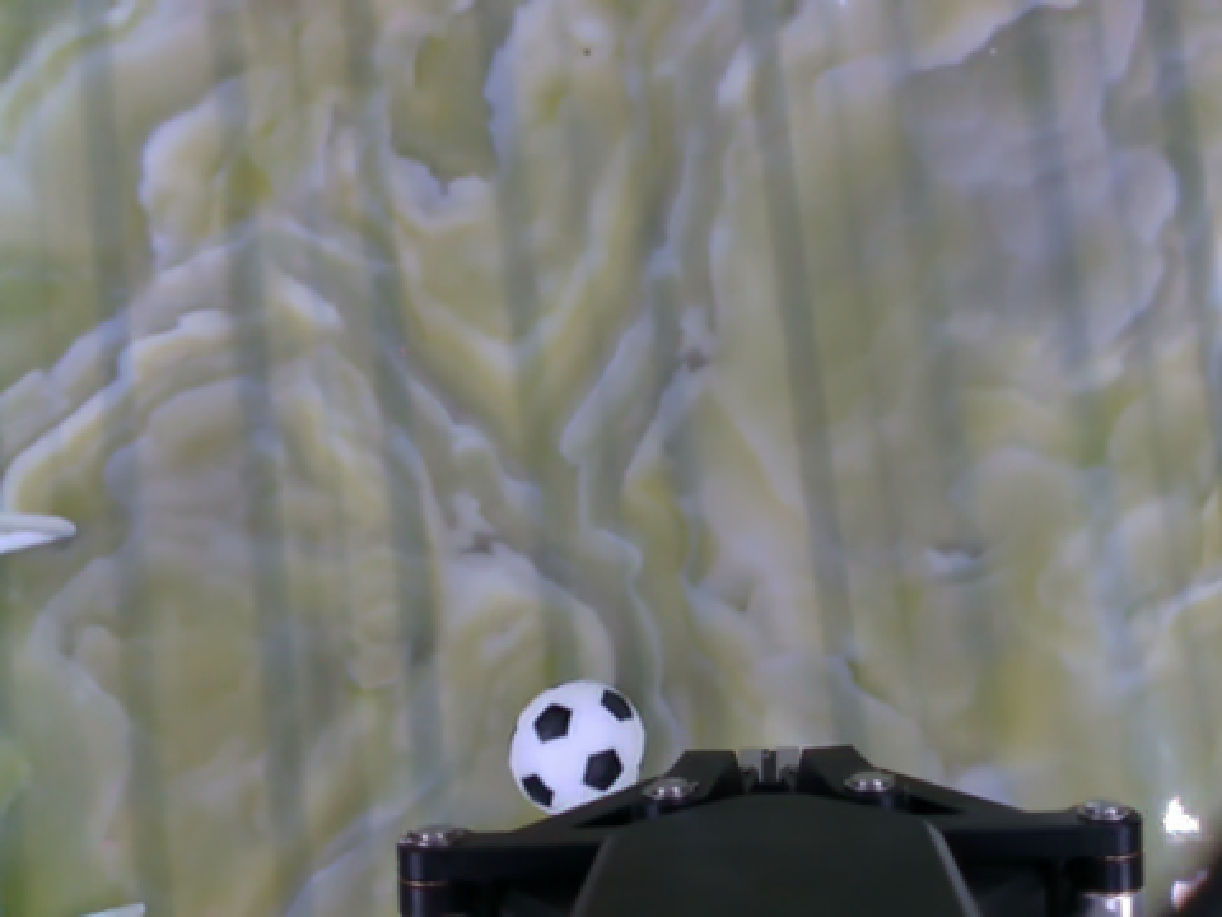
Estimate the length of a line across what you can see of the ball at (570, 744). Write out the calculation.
Real span ≈ 3.5 cm
Endpoints: (509, 765), (639, 721)
Span in pixels = √((639 − 509)² + (765 − 721)²) = 137 px
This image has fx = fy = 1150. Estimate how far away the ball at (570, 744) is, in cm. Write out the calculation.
Distance = focal length × real span ÷ span in pixels = 1150 × 3.5 ÷ 137 = 29.4 cm
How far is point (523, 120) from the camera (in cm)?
34.4
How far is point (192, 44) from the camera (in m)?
0.347
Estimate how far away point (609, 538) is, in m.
0.333
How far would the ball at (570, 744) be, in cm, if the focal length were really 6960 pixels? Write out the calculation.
Distance = focal length × real span ÷ span in pixels = 6960 × 3.5 ÷ 137 = 177.8 cm
